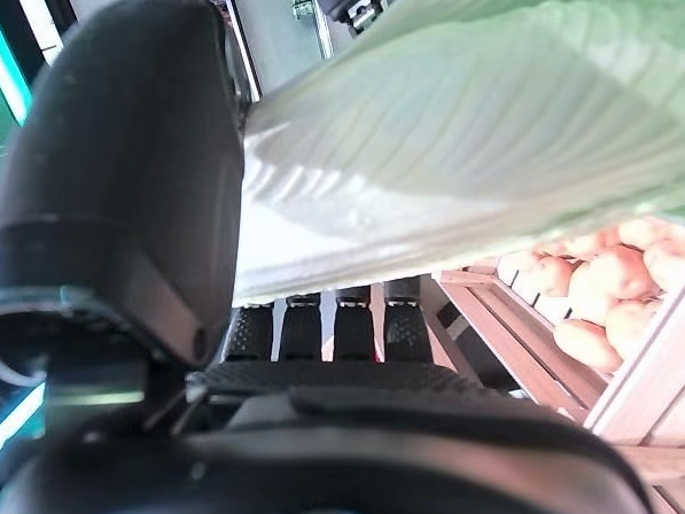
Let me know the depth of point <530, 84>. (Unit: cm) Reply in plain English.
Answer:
Measured from the camera, point <530, 84> is 9.2 centimetres away.
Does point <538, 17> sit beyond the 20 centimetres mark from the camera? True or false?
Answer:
False
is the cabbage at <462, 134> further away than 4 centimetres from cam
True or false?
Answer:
True
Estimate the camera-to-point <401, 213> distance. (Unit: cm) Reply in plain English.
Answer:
The camera is separated from point <401, 213> by 9.5 centimetres.
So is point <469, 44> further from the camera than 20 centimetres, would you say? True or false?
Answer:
False
